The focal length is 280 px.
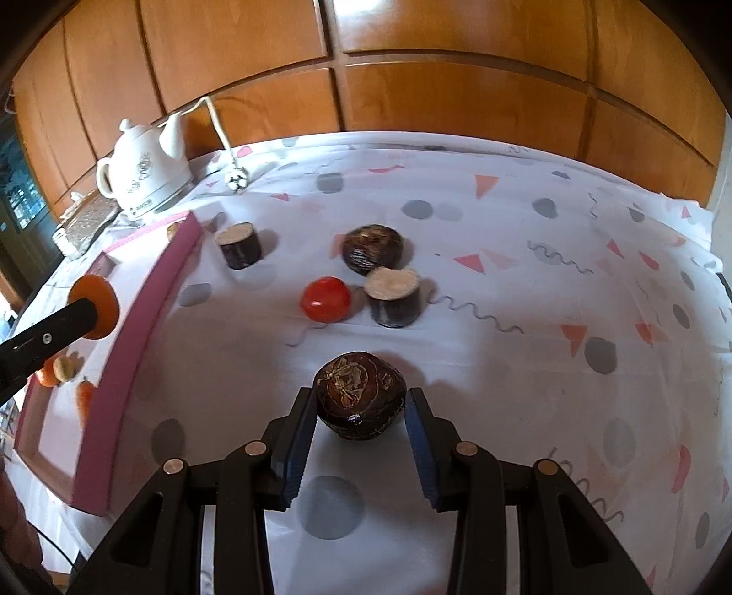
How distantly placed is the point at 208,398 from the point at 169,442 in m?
0.039

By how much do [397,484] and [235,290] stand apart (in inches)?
6.82

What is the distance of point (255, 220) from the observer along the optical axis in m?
0.261

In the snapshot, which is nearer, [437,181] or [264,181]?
[437,181]

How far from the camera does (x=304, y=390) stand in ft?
0.374

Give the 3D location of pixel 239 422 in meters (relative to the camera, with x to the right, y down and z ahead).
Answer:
(-0.065, 0.056, 0.136)

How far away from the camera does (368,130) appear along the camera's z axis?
366 millimetres

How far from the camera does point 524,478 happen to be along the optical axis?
6.5 centimetres

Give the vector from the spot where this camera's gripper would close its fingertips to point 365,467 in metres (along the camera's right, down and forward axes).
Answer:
(0.001, 0.032, -0.010)

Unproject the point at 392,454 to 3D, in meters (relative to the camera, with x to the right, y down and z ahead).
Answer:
(0.015, 0.064, 0.122)

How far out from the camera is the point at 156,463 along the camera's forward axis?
0.118 meters

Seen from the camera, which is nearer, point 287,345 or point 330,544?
point 330,544

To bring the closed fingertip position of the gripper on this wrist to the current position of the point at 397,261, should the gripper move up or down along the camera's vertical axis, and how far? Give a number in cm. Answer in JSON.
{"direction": "up", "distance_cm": 7.8}

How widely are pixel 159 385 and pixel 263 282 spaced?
0.110 meters

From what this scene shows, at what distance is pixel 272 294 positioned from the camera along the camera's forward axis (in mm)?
195

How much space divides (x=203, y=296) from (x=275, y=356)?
3.65 inches

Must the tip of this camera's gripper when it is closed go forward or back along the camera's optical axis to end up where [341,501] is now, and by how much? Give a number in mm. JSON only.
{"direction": "back", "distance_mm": 21}

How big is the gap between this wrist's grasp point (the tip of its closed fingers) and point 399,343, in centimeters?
4.6

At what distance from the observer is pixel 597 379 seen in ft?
0.417

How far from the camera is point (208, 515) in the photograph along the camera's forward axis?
10.0 cm

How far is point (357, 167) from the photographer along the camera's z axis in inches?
12.47

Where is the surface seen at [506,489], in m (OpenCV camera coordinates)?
(0.042, 0.049, 0.062)

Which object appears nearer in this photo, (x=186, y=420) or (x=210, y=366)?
(x=186, y=420)

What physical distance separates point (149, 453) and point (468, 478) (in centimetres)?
17.3

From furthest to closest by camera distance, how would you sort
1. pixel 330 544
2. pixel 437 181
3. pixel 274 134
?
pixel 274 134 > pixel 437 181 > pixel 330 544

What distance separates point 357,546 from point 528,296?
18.7 cm

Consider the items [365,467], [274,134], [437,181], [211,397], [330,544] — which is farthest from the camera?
[274,134]
